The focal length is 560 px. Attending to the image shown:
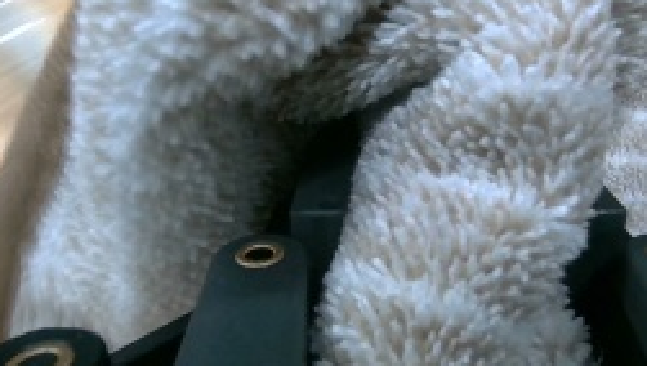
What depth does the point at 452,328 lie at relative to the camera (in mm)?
64

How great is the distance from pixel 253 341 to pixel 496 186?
0.034 metres

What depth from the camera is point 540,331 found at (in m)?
0.068

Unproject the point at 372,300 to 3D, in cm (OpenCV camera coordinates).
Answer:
(0.6, 1.4, 6.8)

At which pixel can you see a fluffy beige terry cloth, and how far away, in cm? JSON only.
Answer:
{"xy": [467, 168], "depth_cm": 7.0}

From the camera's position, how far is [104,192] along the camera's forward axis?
9.0cm

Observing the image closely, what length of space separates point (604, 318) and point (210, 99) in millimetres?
63

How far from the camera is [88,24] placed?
3.19 inches

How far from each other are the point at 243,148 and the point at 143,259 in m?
0.025

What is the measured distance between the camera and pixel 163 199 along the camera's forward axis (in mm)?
89

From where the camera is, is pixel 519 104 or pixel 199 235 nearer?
pixel 519 104

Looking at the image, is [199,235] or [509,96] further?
[199,235]

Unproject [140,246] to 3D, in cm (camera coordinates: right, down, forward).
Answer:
(-2.9, 1.0, 9.3)

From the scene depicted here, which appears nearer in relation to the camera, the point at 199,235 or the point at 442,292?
the point at 442,292

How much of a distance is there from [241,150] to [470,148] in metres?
0.036

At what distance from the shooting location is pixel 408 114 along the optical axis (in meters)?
0.075

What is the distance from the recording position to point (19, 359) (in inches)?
2.59

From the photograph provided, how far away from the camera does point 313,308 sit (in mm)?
75
